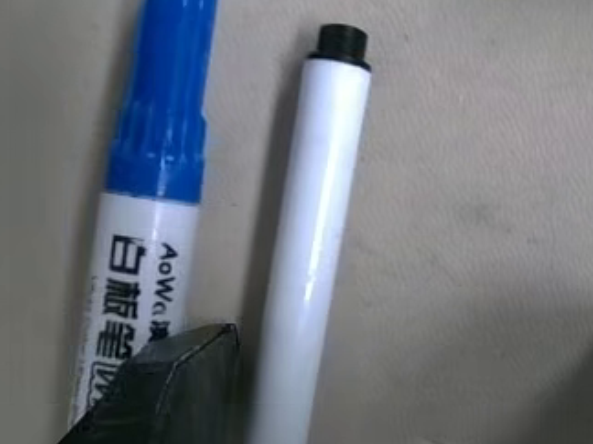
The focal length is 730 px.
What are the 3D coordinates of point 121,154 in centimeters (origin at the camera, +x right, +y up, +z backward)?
(-2.2, 0.9, -9.5)

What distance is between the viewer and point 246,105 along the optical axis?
104 millimetres

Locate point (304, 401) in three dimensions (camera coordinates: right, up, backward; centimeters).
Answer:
(0.1, -2.4, -9.6)

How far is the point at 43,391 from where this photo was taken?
0.11m

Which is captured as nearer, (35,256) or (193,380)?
(193,380)

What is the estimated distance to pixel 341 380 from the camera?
0.10 meters

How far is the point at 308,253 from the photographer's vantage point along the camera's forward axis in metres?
0.09

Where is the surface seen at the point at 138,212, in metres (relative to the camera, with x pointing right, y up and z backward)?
(-0.020, 0.001, -0.095)

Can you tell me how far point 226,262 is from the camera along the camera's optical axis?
0.345 feet

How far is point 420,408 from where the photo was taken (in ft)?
0.34

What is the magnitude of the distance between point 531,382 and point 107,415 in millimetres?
59

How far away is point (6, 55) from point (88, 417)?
0.06m

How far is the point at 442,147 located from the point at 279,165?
0.02 metres

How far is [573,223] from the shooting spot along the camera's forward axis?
98 mm

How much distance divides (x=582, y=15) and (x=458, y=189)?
2.9cm

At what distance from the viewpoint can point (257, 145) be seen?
104 mm

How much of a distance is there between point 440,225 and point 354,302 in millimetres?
16

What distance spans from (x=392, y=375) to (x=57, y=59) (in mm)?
66

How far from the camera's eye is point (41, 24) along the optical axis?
0.11m
